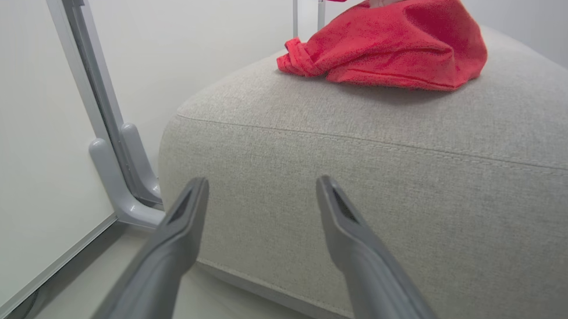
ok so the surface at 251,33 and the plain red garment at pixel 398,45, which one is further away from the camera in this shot the surface at 251,33
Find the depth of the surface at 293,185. approximately 28.7 centimeters
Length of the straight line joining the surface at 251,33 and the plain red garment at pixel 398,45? approximately 85.2 centimeters
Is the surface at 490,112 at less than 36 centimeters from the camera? yes
